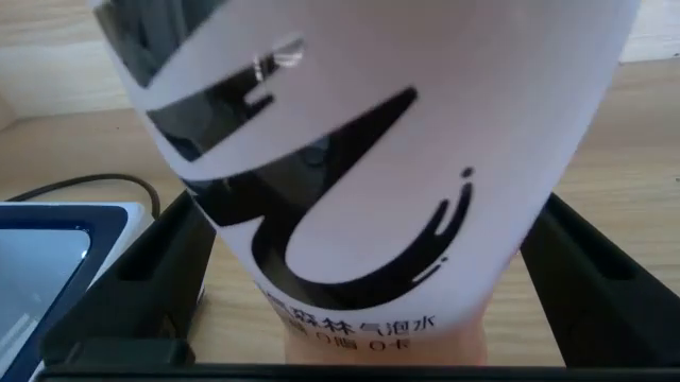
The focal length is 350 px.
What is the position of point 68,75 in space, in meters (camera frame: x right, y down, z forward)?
(-0.260, -0.112, 0.329)

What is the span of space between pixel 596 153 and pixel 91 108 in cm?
44.5

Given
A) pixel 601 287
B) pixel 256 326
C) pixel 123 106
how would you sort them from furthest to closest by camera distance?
pixel 123 106 → pixel 256 326 → pixel 601 287

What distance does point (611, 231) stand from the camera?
0.579 feet

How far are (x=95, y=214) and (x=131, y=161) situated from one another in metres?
0.15

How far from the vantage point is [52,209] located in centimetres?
15.5

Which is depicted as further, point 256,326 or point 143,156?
point 143,156

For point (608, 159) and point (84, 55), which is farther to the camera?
point (84, 55)

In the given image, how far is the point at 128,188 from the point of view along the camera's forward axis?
0.835 feet

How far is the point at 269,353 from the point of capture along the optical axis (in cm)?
14.9

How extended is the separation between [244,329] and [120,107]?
305 millimetres

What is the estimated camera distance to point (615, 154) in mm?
212

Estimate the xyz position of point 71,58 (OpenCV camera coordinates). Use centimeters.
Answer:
(-24.7, -12.3, 31.6)

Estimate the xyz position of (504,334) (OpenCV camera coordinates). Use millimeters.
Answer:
(68, 59, 142)

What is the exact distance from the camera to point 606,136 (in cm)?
22.6

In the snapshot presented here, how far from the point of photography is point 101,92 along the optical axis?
0.34 metres

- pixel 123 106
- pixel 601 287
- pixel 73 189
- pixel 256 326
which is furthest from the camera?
pixel 123 106

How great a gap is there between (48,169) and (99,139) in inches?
1.80

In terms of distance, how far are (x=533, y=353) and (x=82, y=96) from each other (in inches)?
16.80

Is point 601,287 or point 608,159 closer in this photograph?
point 601,287

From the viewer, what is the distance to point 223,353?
154mm

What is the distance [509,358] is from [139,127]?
1.101 ft

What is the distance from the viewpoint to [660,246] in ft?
0.55
